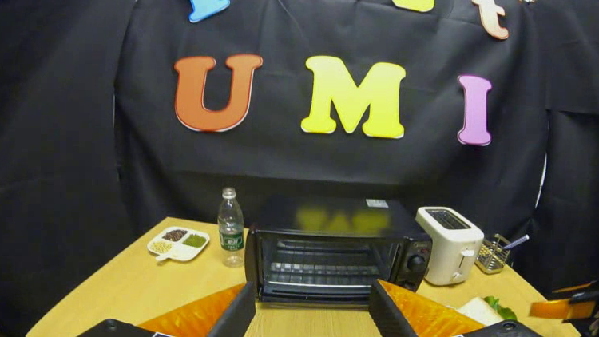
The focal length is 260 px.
- distance camera the white toaster at (450,244)
- I'd estimate 42.6 centimetres.
- So how far away from us is the divided snack dish at (178,243) in this picture?
- Estimated at 58.0 centimetres.
- What's the distance to the spot at (177,322) from the camera position?
- Roughly 8.6 centimetres from the viewpoint.
- Estimate how far the spot at (125,101) lies from the divided snack dish at (178,243) in the physical scene.
- Just about 58.9 centimetres.
- camera to the spot at (188,12) distance pls
- Looks like 67.4 centimetres.
- Quick one: depth of the spot at (266,85)?
- 74.5 centimetres from the camera.
- Report the depth value at the spot at (120,160).
- Around 75.7 centimetres.
- Estimate the camera's range to the spot at (328,315).
- Somewhere near 39.1 centimetres.
